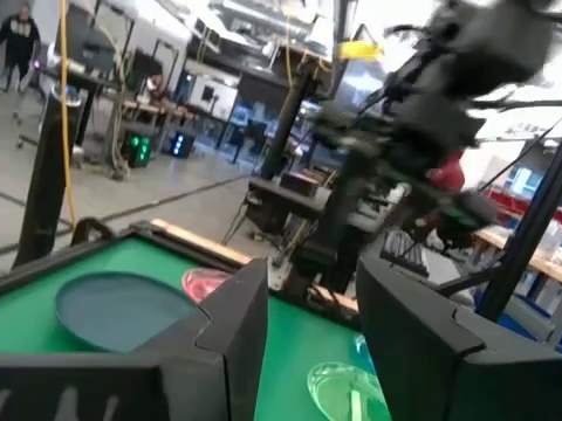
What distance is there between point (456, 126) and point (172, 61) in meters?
5.821

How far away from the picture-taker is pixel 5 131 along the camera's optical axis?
4.603m

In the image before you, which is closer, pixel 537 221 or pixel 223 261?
pixel 537 221

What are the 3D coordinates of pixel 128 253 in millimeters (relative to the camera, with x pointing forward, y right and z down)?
(722, -294, 82)

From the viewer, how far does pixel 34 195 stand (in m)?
1.648

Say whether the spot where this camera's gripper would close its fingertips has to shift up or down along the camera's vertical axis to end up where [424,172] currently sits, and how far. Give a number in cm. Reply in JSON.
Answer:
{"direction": "up", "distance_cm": 5.6}

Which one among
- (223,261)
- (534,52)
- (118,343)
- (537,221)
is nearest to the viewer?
(534,52)

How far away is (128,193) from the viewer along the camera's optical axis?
4.204 meters

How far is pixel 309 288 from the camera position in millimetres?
831

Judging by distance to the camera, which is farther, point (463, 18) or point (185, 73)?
point (185, 73)

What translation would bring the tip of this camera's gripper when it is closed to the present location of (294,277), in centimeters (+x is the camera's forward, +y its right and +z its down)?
(69.3, 2.0, 12.2)

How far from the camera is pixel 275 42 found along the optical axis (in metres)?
5.511

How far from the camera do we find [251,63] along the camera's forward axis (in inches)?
221.26

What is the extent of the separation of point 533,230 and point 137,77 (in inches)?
215.08

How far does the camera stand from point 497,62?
30.1 cm

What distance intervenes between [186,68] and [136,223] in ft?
17.701

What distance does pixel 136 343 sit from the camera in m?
0.476

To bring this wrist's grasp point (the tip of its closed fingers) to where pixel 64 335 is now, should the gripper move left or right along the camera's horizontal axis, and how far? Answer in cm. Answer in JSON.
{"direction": "left", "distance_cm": 26.9}

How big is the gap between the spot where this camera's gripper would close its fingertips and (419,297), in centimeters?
3.8

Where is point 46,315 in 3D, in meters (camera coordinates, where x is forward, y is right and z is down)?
(0.470, -0.298, 0.133)

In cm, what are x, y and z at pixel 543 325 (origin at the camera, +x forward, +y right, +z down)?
(218.3, 151.4, 66.5)

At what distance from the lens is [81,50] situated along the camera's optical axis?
4278mm

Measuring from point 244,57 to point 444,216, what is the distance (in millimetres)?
5765

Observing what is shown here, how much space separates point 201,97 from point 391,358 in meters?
6.070

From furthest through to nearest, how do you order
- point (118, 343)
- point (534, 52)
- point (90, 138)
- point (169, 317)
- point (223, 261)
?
point (90, 138)
point (223, 261)
point (169, 317)
point (118, 343)
point (534, 52)

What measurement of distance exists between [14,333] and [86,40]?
188.85 inches
